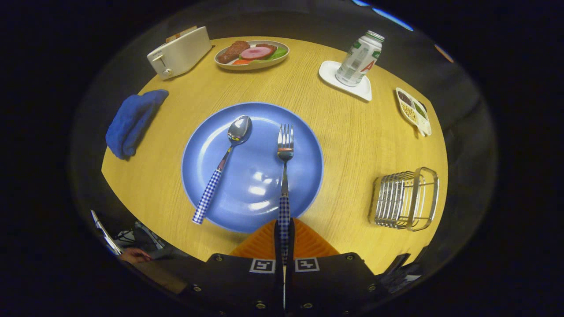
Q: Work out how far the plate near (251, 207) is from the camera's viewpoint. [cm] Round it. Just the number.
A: 19
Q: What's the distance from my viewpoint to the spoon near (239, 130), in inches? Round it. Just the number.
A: 8
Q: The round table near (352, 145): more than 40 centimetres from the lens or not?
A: no
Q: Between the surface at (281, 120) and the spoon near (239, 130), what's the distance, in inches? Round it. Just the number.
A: 3
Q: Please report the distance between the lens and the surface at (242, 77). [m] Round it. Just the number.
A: 0.26
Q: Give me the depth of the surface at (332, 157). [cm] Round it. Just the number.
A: 23
